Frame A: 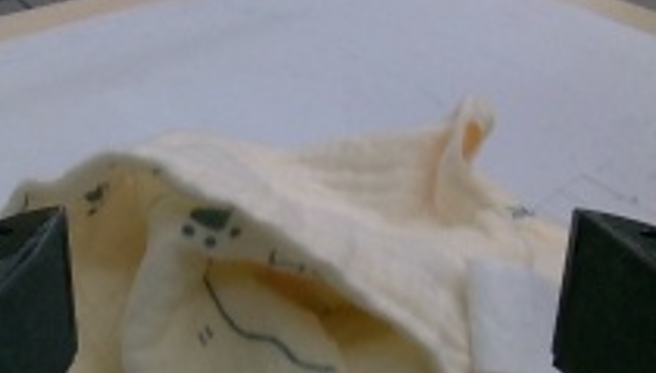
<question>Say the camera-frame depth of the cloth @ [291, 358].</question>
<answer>16.9 centimeters</answer>
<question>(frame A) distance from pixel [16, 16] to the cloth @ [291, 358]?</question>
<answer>33.8 centimeters</answer>
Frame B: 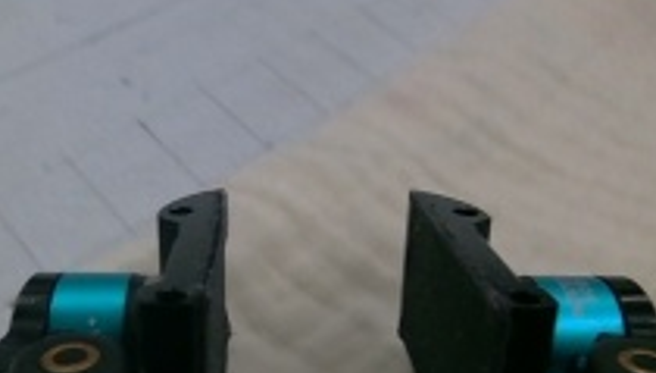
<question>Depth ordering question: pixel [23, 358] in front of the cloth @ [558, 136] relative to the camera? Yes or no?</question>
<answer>Yes</answer>
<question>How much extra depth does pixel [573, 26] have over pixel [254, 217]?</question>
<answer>7.1 centimeters</answer>
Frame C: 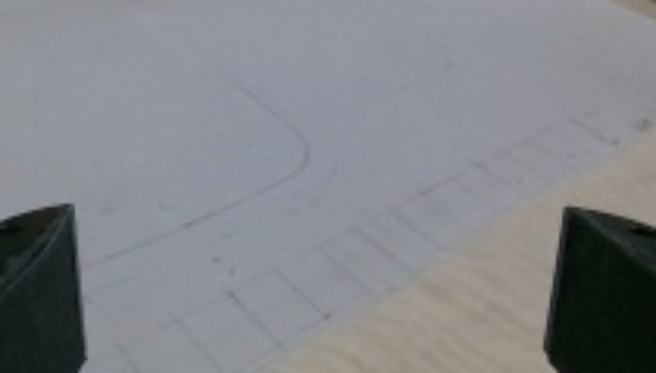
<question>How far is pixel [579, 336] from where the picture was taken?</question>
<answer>9.9 centimeters</answer>
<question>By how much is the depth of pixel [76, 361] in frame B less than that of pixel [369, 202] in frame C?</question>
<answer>19.6 centimeters</answer>
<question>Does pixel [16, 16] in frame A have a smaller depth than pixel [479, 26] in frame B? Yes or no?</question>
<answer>No</answer>
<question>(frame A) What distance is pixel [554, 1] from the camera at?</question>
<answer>50.6 centimeters</answer>
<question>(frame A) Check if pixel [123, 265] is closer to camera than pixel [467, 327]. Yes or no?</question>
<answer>No</answer>
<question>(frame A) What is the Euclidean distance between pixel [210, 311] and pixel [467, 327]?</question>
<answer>6.6 centimeters</answer>
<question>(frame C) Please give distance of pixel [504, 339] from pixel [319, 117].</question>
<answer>14.5 centimeters</answer>
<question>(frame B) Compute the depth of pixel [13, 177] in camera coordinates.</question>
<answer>14.3 centimeters</answer>
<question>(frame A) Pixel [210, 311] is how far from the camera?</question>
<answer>18.0 centimeters</answer>
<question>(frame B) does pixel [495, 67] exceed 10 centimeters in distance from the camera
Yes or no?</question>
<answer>Yes</answer>
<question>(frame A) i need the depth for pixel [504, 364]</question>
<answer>15.8 centimeters</answer>
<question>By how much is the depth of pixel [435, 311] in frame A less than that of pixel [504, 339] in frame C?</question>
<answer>2.6 centimeters</answer>
